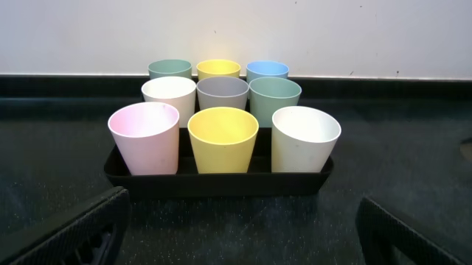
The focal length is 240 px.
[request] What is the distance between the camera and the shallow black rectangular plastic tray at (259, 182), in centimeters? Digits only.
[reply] 27.3
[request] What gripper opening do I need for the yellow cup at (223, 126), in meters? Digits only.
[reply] 0.065
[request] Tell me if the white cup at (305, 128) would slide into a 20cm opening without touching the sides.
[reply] Yes.
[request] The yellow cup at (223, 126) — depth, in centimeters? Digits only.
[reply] 29.0
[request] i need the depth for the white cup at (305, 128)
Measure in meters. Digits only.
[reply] 0.293
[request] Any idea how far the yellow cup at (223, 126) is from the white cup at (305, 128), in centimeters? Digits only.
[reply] 10.0
